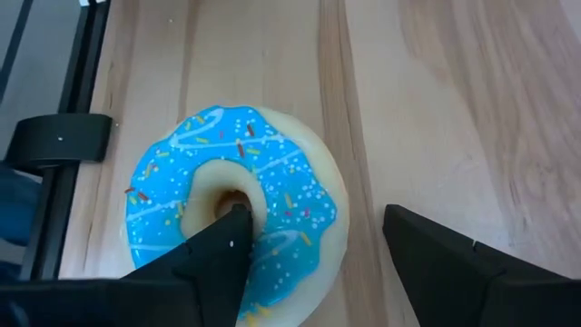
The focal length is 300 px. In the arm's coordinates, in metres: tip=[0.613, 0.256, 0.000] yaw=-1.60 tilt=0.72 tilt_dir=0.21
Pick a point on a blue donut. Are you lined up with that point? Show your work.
Blue donut: pixel (229, 133)
Spot straight below the gripper: (319, 215)
Offset right in the picture ≈ -0.025 m
Offset up in the picture ≈ 0.023 m
Picture right, in the arm's axes = (cos(yaw), sin(yaw)) = (cos(-1.60), sin(-1.60)) = (-0.029, -1.000)
Picture up, in the arm's axes = (-sin(yaw), cos(yaw)) = (1.000, -0.029)
Move = offset right × picture right + offset up × picture up = -0.025 × (-0.029, -1.000) + 0.023 × (1.000, -0.029) = (0.024, 0.024) m
Goal = tip + move = (0.613, 0.256) + (0.024, 0.024) = (0.637, 0.280) m
Length of the move = √(0.024² + 0.024²) = 0.034 m
Lined up (within 0.02 m)? 0.034 ≥ 0.02, so no
